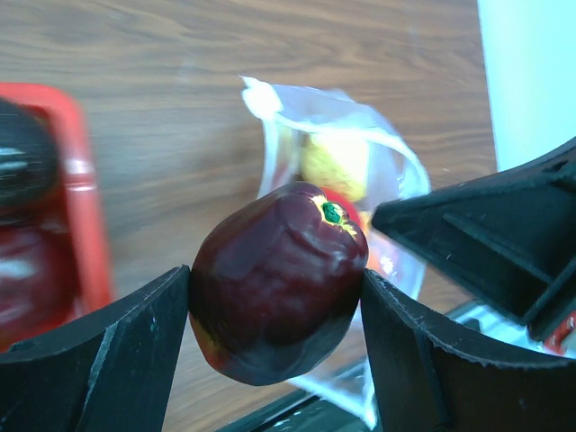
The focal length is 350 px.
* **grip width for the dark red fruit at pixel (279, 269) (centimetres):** 7.7
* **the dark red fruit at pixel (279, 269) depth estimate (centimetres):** 12.0
